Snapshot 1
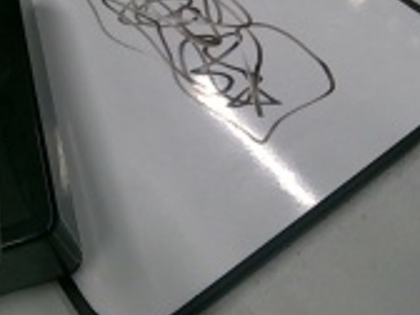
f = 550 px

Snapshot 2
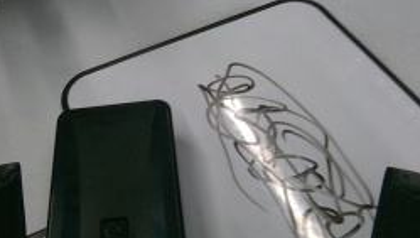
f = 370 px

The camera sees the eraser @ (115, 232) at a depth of 12.1cm.
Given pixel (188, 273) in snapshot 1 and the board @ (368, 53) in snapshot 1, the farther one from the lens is the board @ (368, 53) in snapshot 1.
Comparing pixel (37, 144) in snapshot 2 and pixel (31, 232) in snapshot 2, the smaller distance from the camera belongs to pixel (31, 232) in snapshot 2.
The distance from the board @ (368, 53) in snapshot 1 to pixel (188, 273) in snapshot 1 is 10.2cm.
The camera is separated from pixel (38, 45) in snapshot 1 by 19.6cm.
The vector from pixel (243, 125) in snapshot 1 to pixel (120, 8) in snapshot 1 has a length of 7.7cm.
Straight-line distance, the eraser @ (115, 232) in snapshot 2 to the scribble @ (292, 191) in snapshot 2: 8.0cm.
